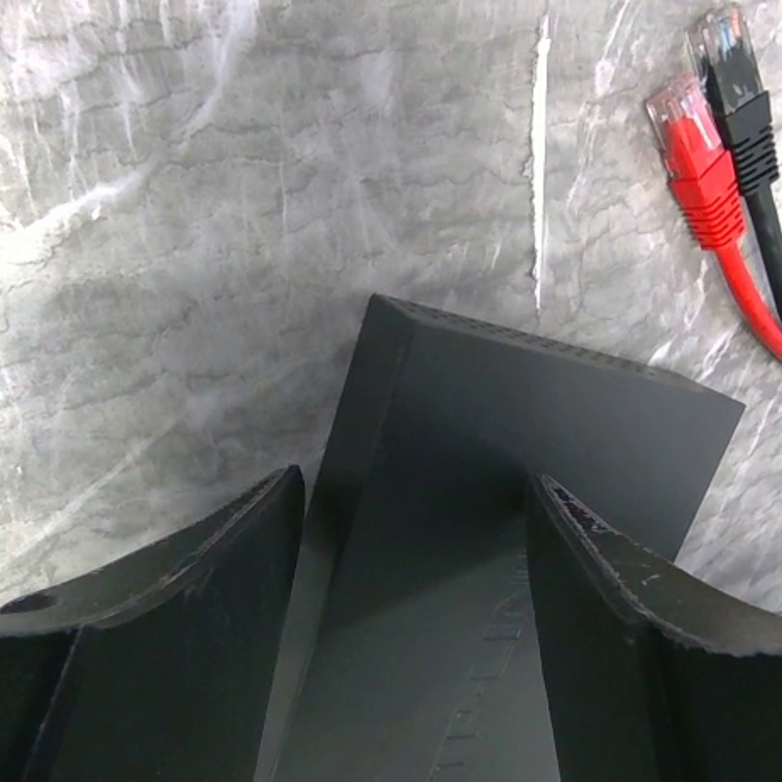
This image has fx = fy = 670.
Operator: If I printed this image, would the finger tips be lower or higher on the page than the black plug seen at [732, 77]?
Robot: lower
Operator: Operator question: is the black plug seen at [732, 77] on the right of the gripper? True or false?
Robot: true
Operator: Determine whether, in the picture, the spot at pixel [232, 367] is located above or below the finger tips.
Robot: above
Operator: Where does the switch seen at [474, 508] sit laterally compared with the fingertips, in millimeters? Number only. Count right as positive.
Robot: 14
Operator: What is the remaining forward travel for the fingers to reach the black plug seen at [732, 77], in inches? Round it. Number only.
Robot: 3
